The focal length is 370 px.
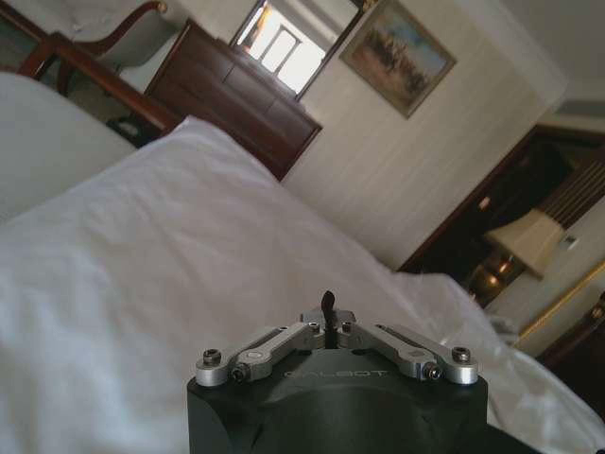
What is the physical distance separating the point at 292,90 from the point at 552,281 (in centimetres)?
231.8

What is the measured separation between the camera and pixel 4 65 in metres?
2.06

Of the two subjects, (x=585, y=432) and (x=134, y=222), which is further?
(x=585, y=432)

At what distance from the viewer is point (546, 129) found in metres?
3.14

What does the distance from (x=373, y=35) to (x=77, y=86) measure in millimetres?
2278

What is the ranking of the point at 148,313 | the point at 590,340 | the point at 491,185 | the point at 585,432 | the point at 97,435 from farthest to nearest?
the point at 491,185 > the point at 590,340 > the point at 585,432 > the point at 148,313 > the point at 97,435

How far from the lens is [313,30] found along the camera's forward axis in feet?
9.55

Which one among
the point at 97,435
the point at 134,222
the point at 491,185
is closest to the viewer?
the point at 97,435

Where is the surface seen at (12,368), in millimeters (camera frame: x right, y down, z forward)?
(-213, 98, 270)

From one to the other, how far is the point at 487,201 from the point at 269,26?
2420mm

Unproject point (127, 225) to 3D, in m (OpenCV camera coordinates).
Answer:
(-0.247, -0.011, 0.515)

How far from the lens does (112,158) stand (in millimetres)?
1059

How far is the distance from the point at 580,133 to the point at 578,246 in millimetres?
1066

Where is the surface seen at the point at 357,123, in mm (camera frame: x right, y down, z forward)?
(458, -951, 3230)

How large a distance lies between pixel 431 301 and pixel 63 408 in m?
1.36

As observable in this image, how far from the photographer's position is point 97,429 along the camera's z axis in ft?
0.91

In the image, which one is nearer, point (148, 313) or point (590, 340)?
point (148, 313)

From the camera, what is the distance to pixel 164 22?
2362 mm

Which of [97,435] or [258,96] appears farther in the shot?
[258,96]

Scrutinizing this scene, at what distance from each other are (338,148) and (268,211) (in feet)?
8.03

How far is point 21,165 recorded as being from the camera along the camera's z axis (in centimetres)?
75.2

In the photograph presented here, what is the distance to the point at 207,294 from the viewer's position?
19.85 inches

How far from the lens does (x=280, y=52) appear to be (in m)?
2.95
